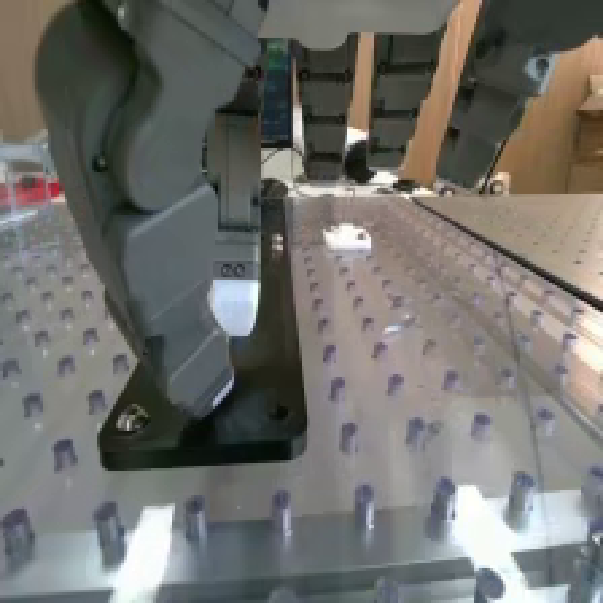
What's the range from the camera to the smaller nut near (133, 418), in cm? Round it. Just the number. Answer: 13
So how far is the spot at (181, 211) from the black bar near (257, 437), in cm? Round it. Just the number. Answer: 7
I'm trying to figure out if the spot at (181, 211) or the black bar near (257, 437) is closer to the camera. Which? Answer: spot at (181, 211)
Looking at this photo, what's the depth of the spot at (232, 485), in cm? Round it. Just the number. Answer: 11
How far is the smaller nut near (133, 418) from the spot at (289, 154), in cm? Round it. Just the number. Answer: 115
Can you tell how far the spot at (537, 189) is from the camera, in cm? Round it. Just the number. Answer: 290
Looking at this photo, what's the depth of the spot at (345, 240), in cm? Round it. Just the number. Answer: 32
